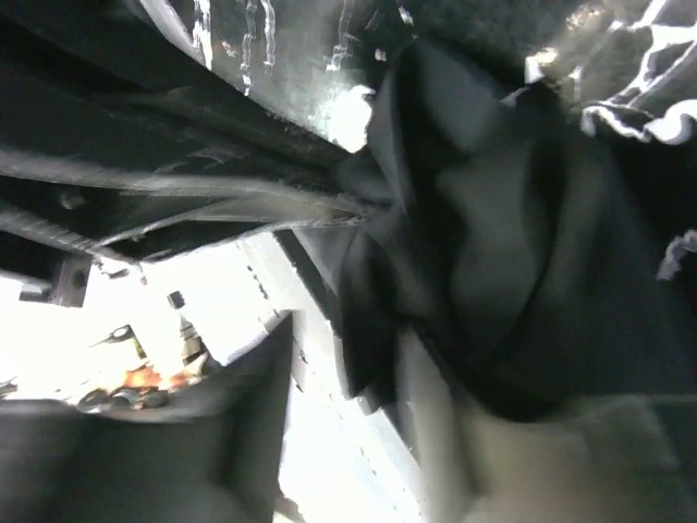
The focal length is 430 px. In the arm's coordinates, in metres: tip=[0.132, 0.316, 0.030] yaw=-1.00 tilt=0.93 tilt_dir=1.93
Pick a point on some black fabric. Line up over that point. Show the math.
Black fabric: pixel (509, 247)
Spot straight below the gripper: (347, 321)
Gap right in the picture ≈ 0.039 m
Gap up in the picture ≈ 0.046 m
Picture right, in the arm's axes = (cos(yaw), sin(yaw)) = (cos(-1.00), sin(-1.00)) = (0.540, -0.841)
Picture up, in the arm's axes = (-sin(yaw), cos(yaw)) = (0.841, 0.540)
Move = gap right · picture right + gap up · picture up = 0.039 · (0.540, -0.841) + 0.046 · (0.841, 0.540) = (0.060, -0.008) m
Target = tip + move = (0.132, 0.316) + (0.060, -0.008) = (0.192, 0.308) m
Length of the move = √(0.060² + (-0.008)²) = 0.061 m
Lined up to begin with (within 0.02 m)? 0.061 ≥ 0.02, so no
